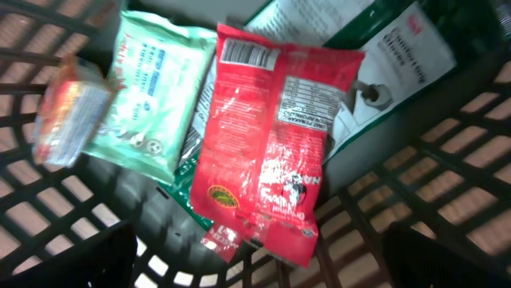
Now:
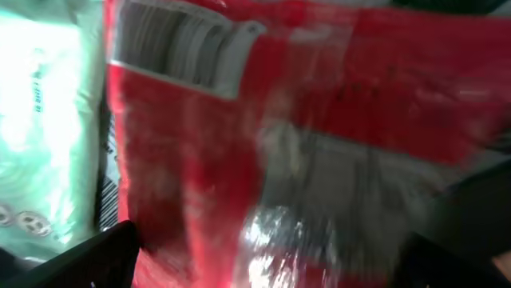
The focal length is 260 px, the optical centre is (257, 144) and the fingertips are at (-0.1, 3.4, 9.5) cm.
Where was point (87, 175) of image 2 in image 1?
[186, 121]
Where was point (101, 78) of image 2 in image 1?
[205, 72]
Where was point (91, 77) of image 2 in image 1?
[203, 70]
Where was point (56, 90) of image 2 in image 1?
[188, 76]
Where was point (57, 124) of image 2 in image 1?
[184, 91]
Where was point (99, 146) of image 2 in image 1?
[194, 107]
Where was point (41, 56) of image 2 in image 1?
[187, 61]
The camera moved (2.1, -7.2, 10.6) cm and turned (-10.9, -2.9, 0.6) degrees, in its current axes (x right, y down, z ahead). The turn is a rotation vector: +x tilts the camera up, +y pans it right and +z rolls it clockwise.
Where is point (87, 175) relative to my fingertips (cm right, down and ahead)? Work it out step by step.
Same point in image 1: (186, 121)
Lens distortion: small
Corrected for the turn = (186, 121) rotated by (10.9, 2.9, -0.6) degrees = (197, 71)
Shift in x = 197 - 87 = 110 px
Pixels from centre = 197 - 257 = -60 px
Depth = (focal length * move right - pixels from centre * move ahead) / shift = (260 * 2.1 - (-60) * 10.6) / 110 = (546 - (-636)) / 110 = 1182 / 110 = 10.7 cm
Right of the camera = (x - centre x) * depth / focal length = (87 - 257) * 10.7 / 260 = -7.0 cm
Down from the camera = (y - centre y) * depth / focal length = (175 - 144) * 10.7 / 260 = 1.3 cm
From the fingertips = (right, down, depth) - fingertips = (-7.0, 1.3, 10.7) - (-0.1, 3.4, 9.5) = (-6.9, -2.1, 1.2) cm
Between the fingers? no
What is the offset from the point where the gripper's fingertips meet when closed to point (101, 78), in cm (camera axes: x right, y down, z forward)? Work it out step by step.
Same point in image 1: (205, 72)
Lens distortion: small
Corrected for the turn = (205, 72) rotated by (10.9, 2.9, -0.6) degrees = (214, 17)
Shift in x = 214 - 101 = 113 px
Pixels from centre = 214 - 257 = -43 px
Depth = (focal length * move right - pixels from centre * move ahead) / shift = (260 * 2.1 - (-43) * 10.6) / 113 = (546 - (-455.8)) / 113 = 1001.8 / 113 = 8.9 cm
Right of the camera = (x - centre x) * depth / focal length = (101 - 257) * 8.9 / 260 = -5.3 cm
Down from the camera = (y - centre y) * depth / focal length = (78 - 144) * 8.9 / 260 = -2.3 cm
From the fingertips = (right, down, depth) - fingertips = (-5.3, -2.3, 8.9) - (-0.1, 3.4, 9.5) = (-5.2, -5.7, -0.6) cm
Between the fingers? no
